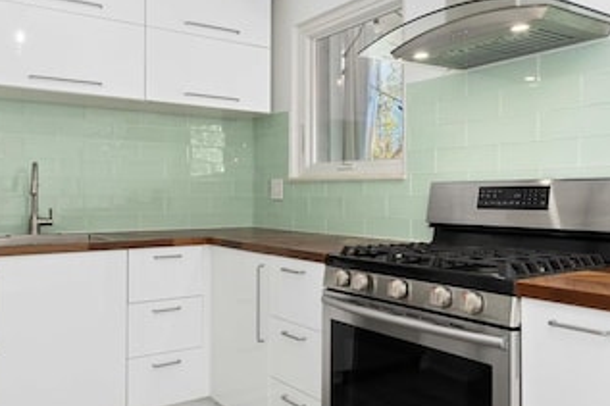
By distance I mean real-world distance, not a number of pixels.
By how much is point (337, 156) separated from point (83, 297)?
1.48m

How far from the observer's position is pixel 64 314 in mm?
2434

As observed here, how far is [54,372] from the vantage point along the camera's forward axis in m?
2.42

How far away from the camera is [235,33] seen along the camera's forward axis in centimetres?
319

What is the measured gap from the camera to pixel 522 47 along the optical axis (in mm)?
2035

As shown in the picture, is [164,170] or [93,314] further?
[164,170]

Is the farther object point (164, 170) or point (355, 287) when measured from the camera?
point (164, 170)

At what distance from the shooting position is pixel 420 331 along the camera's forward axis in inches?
65.7

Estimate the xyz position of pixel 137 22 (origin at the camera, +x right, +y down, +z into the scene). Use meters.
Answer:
(-0.83, -0.90, 2.86)

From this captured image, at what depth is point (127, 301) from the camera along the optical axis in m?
2.60

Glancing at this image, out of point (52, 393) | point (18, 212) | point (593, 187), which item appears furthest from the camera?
point (18, 212)

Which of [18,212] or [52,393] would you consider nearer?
[52,393]

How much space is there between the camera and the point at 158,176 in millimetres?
3346

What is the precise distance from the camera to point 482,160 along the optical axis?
229 cm

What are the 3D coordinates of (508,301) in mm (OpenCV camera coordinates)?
(497, 241, 1457)

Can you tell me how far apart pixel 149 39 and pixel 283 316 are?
5.09 ft

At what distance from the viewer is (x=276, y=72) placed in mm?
3517

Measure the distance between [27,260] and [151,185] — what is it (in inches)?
41.9

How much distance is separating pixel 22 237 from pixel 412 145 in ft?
6.23

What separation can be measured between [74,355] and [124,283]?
0.36 m

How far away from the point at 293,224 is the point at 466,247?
1.30 meters

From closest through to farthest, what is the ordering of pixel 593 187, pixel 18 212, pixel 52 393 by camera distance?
pixel 593 187 < pixel 52 393 < pixel 18 212

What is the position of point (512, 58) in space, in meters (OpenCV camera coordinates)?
(0.76, -0.53, 2.17)
